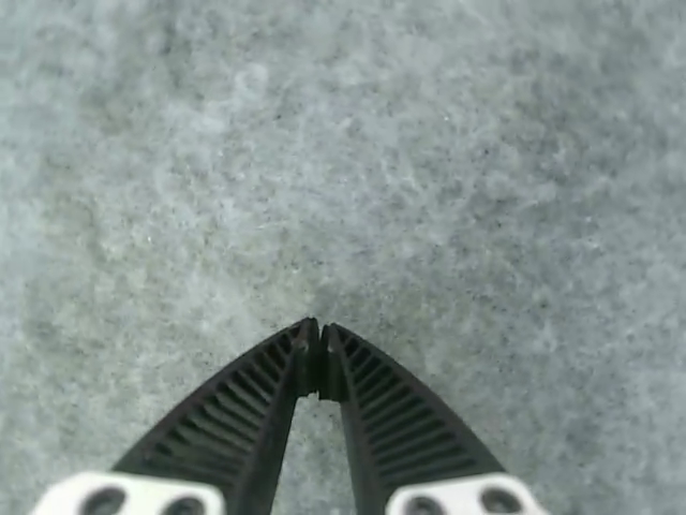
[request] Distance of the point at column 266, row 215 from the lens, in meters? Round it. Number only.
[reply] 0.14
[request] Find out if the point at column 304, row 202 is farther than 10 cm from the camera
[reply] yes
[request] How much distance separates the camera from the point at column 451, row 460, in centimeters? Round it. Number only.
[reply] 8
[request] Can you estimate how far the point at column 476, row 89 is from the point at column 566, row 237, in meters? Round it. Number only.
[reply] 0.05
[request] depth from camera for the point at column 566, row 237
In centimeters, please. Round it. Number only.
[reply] 14
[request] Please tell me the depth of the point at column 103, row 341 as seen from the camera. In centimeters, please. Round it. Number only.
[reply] 14
